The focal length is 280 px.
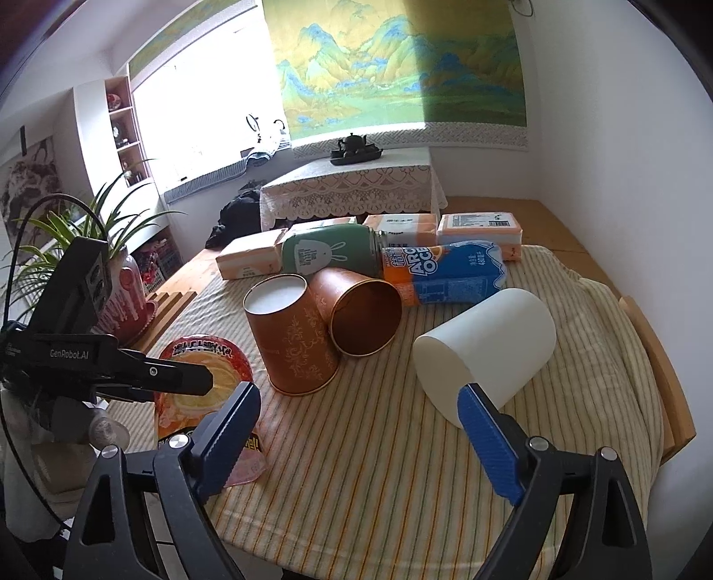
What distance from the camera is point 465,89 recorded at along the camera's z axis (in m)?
1.09

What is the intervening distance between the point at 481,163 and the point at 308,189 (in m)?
1.07

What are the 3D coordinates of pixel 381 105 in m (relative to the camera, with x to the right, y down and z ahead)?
(0.135, -1.185, 1.277)

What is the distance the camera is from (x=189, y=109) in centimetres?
190.5

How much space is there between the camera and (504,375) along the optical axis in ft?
0.49

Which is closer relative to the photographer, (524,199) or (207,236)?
(524,199)

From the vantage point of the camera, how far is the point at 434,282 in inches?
10.15

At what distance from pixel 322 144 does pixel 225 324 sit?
5.091 feet

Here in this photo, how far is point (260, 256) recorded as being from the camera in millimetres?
399

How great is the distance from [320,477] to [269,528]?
5.6 centimetres

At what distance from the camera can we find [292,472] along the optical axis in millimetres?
175

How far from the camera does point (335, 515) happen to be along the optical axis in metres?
0.14

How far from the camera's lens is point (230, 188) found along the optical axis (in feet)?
5.91

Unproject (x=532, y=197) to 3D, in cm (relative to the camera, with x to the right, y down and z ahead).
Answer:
(111.0, -71.3, 139.2)

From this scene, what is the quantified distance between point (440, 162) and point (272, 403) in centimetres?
163.9

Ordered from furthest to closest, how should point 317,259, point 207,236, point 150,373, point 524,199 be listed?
point 207,236, point 524,199, point 317,259, point 150,373

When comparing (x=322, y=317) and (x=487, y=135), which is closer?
(x=322, y=317)

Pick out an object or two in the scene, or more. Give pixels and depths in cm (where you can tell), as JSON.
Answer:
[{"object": "landscape painting", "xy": [401, 62]}, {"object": "striped cloth", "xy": [379, 468], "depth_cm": 17.0}]
